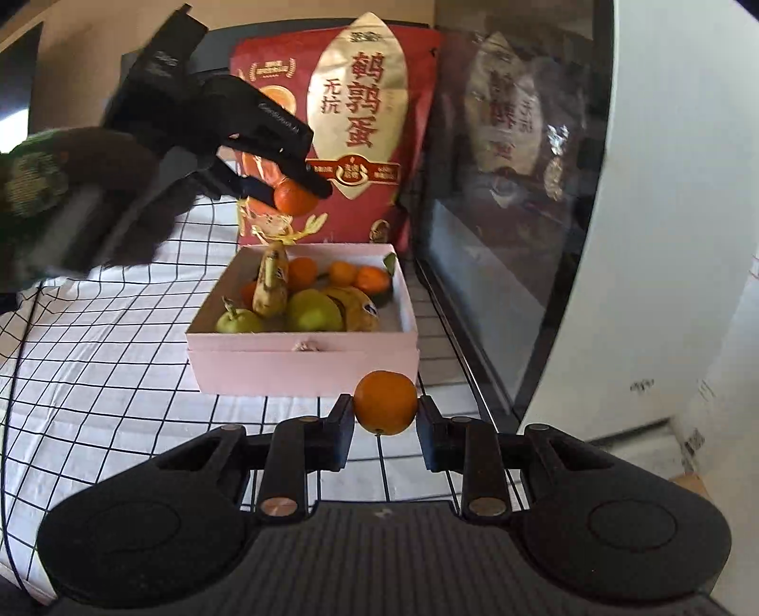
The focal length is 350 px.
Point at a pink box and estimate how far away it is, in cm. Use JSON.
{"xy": [233, 364], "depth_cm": 27.6}
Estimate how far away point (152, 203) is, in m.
0.163
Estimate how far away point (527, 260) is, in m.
0.213
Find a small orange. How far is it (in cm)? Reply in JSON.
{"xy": [383, 396], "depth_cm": 12.0}
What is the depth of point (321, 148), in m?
0.385
